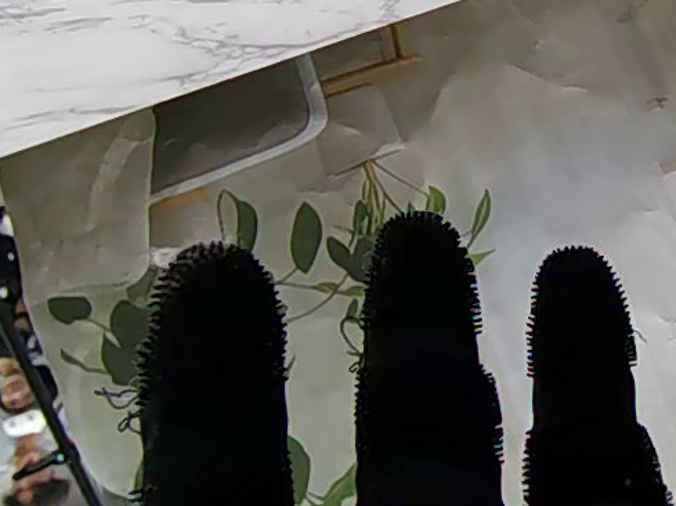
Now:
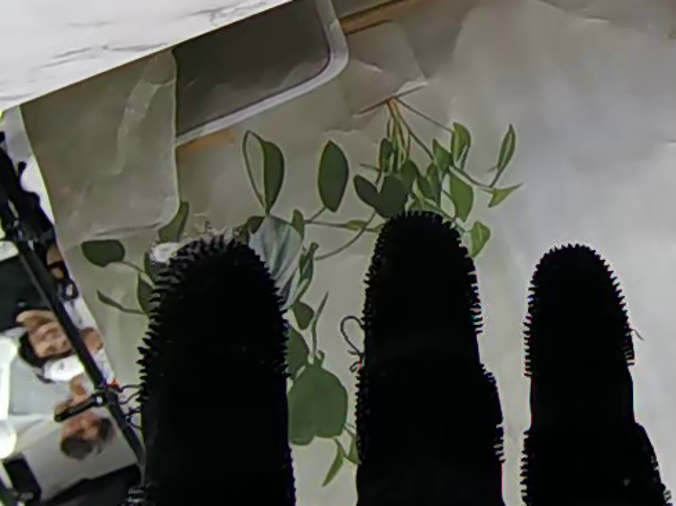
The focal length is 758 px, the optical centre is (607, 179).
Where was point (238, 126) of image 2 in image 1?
[213, 185]
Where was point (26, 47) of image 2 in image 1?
out of view
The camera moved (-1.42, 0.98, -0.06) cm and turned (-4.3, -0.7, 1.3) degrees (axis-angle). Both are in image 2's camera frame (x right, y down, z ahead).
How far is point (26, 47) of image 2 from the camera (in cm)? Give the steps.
Match in image 1: out of view, so can't triangulate
Estimated depth ~ 34.2 cm
